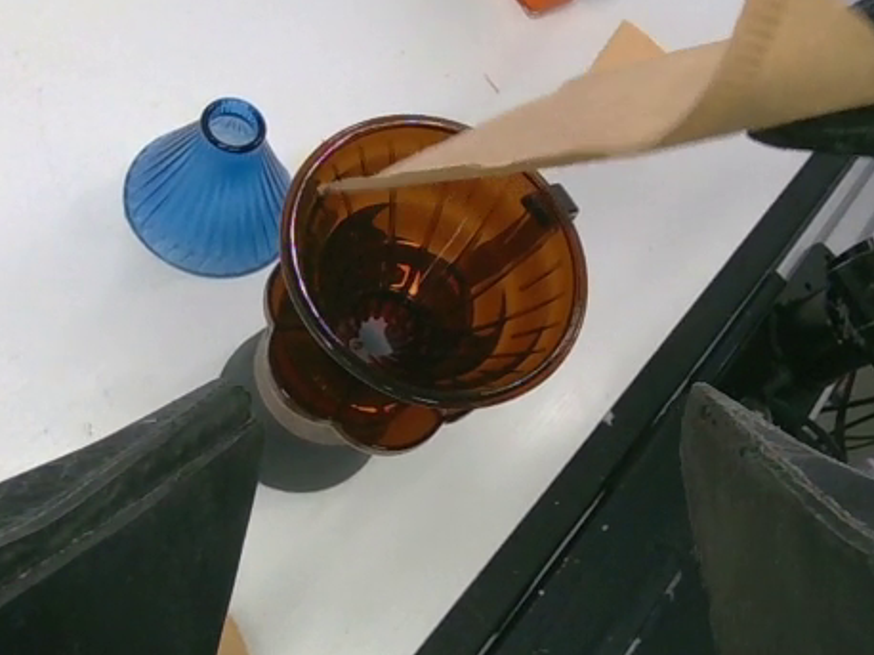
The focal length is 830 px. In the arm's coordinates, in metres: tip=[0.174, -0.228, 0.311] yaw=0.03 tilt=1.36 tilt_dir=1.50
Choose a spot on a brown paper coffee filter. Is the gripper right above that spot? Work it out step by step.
Brown paper coffee filter: at (804, 63)
Where the gripper would land: (232, 583)
Error right in the picture ≈ 0.032 m
Error up in the picture ≈ 0.040 m
Picture right, in the arm's axes = (cos(yaw), sin(yaw)) = (cos(0.03), sin(0.03)) = (1.000, 0.030)
Picture up, in the arm's axes = (-sin(yaw), cos(yaw)) = (-0.030, 1.000)
Move = error right × picture right + error up × picture up = 0.032 × (1.000, 0.030) + 0.040 × (-0.030, 1.000) = (0.031, 0.041) m
Target = tip + move = (0.174, -0.228) + (0.031, 0.041) = (0.205, -0.187) m
Length of the move = √(0.031² + 0.041²) = 0.051 m
Lined up (within 0.02 m)? 0.051 ≥ 0.02, so no
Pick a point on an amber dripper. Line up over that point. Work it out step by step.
Amber dripper: at (428, 283)
Where the gripper would land: (232, 583)
Error right in the picture ≈ 0.042 m
Error up in the picture ≈ 0.101 m
Picture right, in the arm's axes = (cos(yaw), sin(yaw)) = (cos(0.03), sin(0.03)) = (1.000, 0.030)
Picture up, in the arm's axes = (-sin(yaw), cos(yaw)) = (-0.030, 1.000)
Move = error right × picture right + error up × picture up = 0.042 × (1.000, 0.030) + 0.101 × (-0.030, 1.000) = (0.039, 0.102) m
Target = tip + move = (0.174, -0.228) + (0.039, 0.102) = (0.213, -0.126) m
Length of the move = √(0.039² + 0.102²) = 0.109 m
Lined up before moving (within 0.02 m)? 0.109 ≥ 0.02, so no
